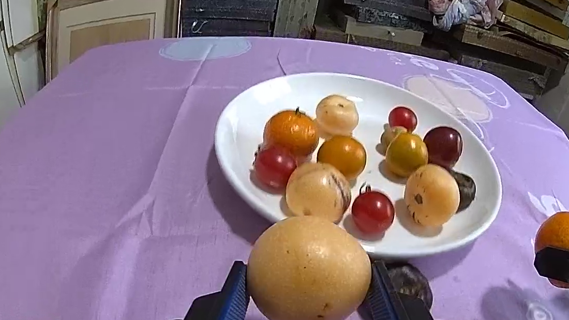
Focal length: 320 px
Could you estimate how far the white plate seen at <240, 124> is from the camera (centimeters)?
28.0 centimeters
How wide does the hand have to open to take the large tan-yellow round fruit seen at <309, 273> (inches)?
1.7 inches
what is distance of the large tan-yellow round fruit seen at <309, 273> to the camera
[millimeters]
100 millimeters
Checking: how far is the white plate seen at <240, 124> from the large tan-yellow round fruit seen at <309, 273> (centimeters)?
20.9 centimeters
